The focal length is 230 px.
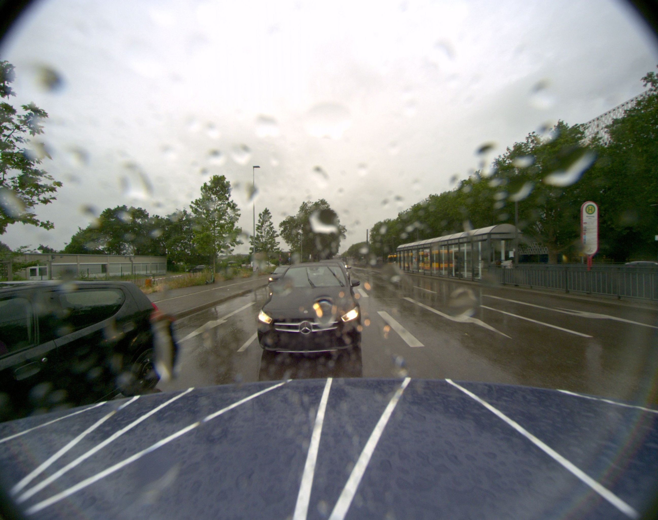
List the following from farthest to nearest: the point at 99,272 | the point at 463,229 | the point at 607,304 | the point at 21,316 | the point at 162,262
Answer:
the point at 463,229
the point at 162,262
the point at 99,272
the point at 607,304
the point at 21,316

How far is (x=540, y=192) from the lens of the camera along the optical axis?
27.9m

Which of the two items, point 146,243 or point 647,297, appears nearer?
point 647,297

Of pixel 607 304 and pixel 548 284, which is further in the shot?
pixel 548 284

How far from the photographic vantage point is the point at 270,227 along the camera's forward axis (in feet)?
103

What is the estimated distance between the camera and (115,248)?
192 ft

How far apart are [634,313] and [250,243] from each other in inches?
1206

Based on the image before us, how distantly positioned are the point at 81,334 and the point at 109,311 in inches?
13.8

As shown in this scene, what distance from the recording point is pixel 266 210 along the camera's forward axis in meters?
30.0

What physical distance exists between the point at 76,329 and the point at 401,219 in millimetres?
68855

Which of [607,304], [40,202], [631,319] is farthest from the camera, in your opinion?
[40,202]

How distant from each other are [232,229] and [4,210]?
509 inches

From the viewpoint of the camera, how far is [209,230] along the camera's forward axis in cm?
1909

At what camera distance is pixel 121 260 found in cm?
4339

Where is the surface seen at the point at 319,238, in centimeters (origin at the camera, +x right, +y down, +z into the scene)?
(-269, -589, 5622)

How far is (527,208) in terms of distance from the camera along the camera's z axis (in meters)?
31.4

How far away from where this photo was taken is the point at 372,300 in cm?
951

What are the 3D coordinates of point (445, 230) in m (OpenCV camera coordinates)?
(27.87, -7.82, 55.80)

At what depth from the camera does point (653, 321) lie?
215 inches

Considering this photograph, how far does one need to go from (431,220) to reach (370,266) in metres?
20.3

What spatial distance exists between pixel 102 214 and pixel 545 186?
282ft

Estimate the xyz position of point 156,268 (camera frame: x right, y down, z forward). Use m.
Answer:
(-39.23, 1.25, 52.10)

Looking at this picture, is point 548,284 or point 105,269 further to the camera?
point 105,269
